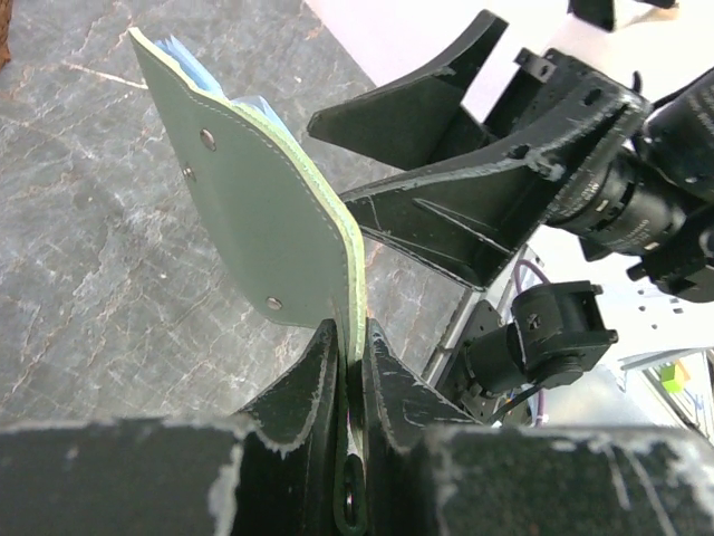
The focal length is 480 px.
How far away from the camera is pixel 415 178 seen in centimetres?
19.9

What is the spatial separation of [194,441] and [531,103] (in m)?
0.240

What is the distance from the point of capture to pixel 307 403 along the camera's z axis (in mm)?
84

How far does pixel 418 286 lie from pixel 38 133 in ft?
1.235

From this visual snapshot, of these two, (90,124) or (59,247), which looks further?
(90,124)

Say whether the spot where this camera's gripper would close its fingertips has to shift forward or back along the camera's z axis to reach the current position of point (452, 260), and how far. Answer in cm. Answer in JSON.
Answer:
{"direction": "forward", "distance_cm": 7.1}

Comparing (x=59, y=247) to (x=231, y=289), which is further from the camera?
(x=231, y=289)

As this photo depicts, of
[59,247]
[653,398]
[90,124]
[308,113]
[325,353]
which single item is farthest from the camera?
[653,398]

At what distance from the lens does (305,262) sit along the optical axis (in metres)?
0.153

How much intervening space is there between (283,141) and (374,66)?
0.641 m

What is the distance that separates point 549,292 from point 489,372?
106 millimetres

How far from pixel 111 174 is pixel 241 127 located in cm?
27.6

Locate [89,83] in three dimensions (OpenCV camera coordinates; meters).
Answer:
(-0.219, -0.151, 0.392)

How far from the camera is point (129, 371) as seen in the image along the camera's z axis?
1.020 ft

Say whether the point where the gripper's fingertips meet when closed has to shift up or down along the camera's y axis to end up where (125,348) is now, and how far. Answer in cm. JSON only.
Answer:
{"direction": "down", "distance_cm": 3.4}

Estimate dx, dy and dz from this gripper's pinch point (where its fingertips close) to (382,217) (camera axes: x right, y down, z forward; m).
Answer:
(0.013, -0.041, 0.057)

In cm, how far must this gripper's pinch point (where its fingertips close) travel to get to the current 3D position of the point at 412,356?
34.5

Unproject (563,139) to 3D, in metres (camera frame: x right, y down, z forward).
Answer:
(0.079, -0.049, 0.183)

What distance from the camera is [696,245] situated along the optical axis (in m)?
0.280

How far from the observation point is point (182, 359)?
33.6 cm

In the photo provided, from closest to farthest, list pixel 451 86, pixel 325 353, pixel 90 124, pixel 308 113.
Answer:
pixel 325 353 < pixel 451 86 < pixel 90 124 < pixel 308 113

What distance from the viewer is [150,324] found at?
333 mm

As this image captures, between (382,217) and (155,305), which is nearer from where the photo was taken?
(382,217)

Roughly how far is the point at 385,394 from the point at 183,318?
0.294m

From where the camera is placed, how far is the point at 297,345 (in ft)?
1.320

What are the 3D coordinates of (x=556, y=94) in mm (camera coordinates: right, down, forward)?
(91, -79, 219)

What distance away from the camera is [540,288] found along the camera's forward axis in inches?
17.67
